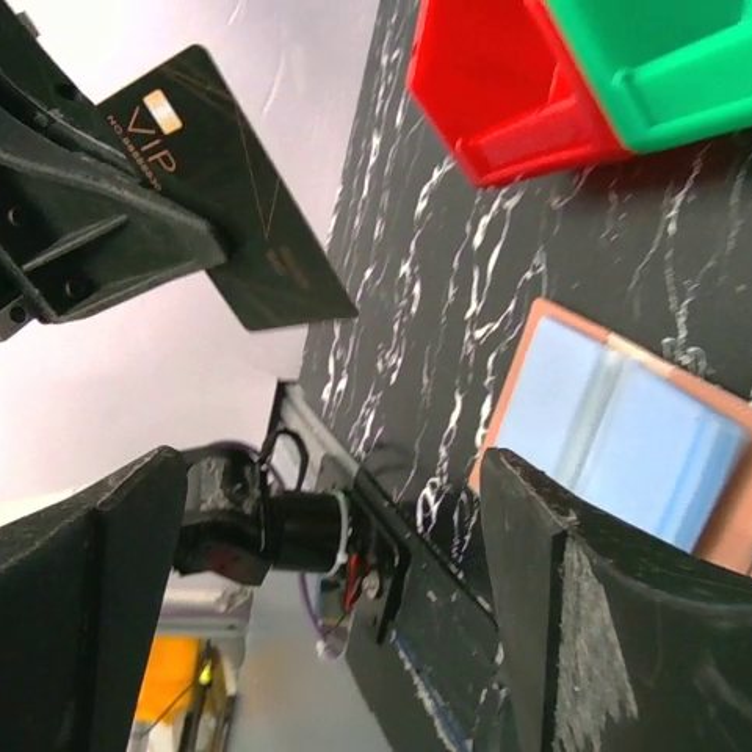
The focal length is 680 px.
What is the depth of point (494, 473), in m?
0.134
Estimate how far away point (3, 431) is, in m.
0.716
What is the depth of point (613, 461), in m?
0.251
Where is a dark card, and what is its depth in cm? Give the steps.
Location: (174, 116)
Edges: (150, 73), (296, 324)
Span in the image = √((296 - 150)² + (324 - 73)²) = 290 px
Real span ≈ 8.0 cm
Depth = focal length × real span / span in the image = 680 × 8.0 / 290 = 18.8 cm
